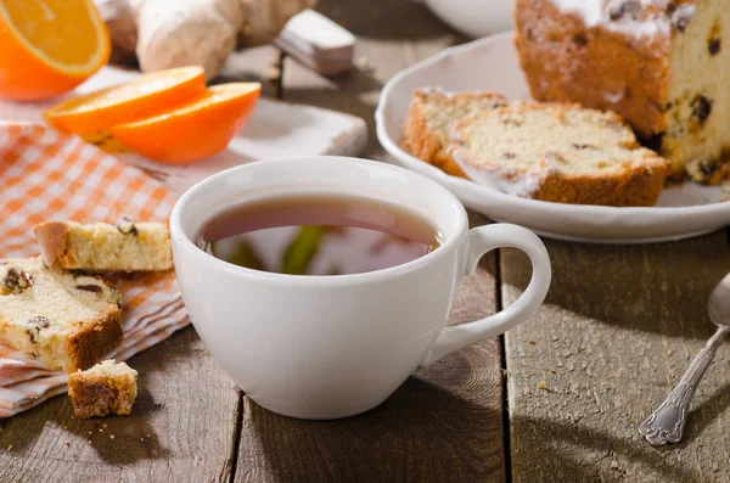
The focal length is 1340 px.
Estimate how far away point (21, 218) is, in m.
0.528
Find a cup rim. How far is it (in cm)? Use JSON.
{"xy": [316, 280], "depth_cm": 37.7}
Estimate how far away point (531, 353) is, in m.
0.464
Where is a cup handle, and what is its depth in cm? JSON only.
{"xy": [512, 312], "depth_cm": 42.5}
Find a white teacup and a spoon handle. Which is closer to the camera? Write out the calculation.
White teacup: pixel (338, 310), depth ≈ 38.2 cm
Spoon handle: pixel (680, 398), depth ≈ 43.5 cm
Comparison: 38.2 < 43.5
Closer: white teacup
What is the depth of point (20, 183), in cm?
54.9
